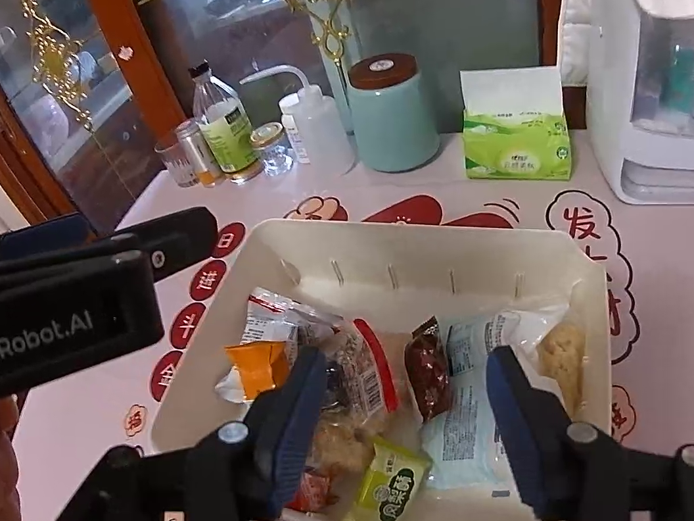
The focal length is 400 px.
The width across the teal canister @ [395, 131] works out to 97 mm.
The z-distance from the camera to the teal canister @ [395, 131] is 481 mm.
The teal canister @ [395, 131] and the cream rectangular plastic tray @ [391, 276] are 196 mm apart.
